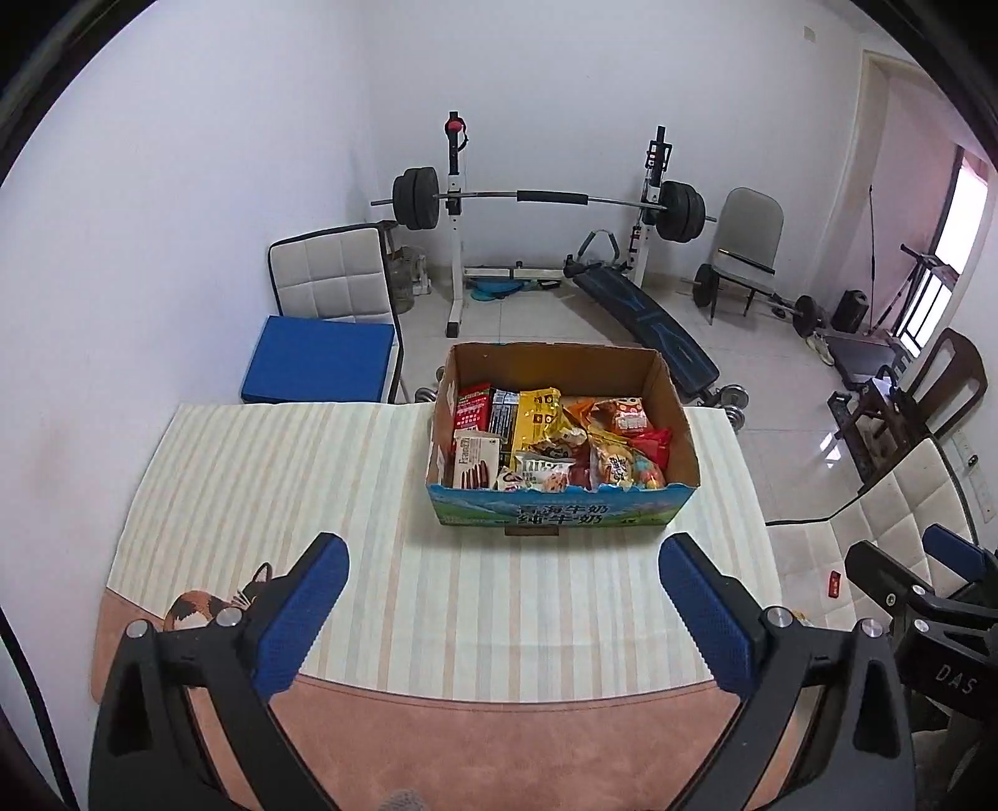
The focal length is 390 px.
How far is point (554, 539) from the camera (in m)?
0.493
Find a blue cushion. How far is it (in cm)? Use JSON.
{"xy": [318, 362], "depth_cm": 99.2}
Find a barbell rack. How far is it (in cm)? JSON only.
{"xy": [549, 198], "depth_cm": 151.9}
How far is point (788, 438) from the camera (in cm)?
143.9
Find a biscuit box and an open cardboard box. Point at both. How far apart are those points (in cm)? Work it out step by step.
Biscuit box: at (475, 460), depth ~ 49.9 cm
Open cardboard box: at (676, 411), depth ~ 48.0 cm
Gap in the image plane ~ 27.7 cm
Depth gap = 49.9 - 48.0 = 1.9 cm
Straight-line distance = sqrt(gap in the image plane**2 + depth gap**2) = sqrt(27.7**2 + 1.9**2) = 27.8 cm
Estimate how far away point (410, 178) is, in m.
1.424
